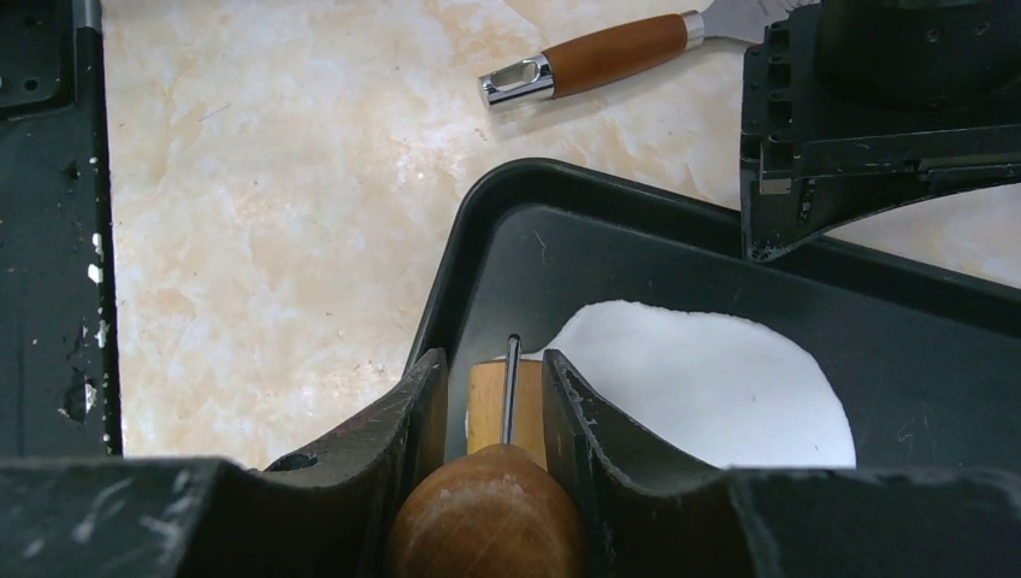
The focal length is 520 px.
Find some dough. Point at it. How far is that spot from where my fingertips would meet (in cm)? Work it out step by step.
Where the fingertips would meet: at (496, 364), depth ≈ 14.9 cm
Dough: at (703, 373), depth ≈ 24.9 cm
Forward = object depth - fingertip depth = 24.9 - 14.9 = 10.0 cm
Right of the fingertips ≈ 9.6 cm
Down from the fingertips ≈ 1.8 cm
Total distance = sqrt(forward^2 + right^2 + down^2) = sqrt(10.0^2 + 9.6^2 + 1.8^2) = 14.0 cm
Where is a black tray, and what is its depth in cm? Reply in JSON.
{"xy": [572, 237], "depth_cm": 26.8}
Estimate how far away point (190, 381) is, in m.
0.256
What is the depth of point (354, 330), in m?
0.261
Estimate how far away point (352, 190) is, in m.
0.275
